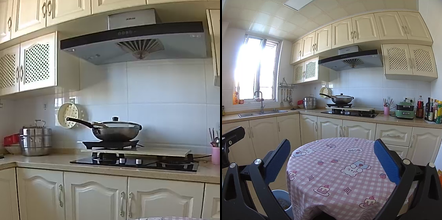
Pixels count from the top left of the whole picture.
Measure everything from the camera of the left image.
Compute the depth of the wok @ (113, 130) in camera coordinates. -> about 60.8 inches
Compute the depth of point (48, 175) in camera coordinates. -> about 57.4 inches
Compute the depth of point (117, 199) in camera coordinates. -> about 49.9 inches
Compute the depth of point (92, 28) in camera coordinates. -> about 70.8 inches
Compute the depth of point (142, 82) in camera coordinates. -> about 73.6 inches
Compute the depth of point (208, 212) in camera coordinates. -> about 42.0 inches
